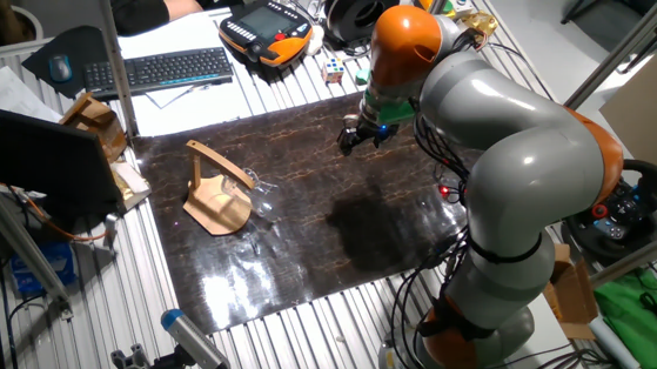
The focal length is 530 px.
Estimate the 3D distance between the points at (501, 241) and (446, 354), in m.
0.28
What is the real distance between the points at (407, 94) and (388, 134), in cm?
23.0
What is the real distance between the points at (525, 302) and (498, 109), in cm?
31.1
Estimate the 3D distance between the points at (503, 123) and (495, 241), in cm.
18.4
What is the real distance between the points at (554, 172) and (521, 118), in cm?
13.6
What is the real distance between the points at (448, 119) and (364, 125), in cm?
37.6
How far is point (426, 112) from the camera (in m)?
0.89
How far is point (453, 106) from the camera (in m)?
0.83
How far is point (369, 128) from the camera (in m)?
1.20
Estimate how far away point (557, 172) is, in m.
0.69
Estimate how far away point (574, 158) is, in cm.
69.6
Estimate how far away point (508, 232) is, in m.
0.73
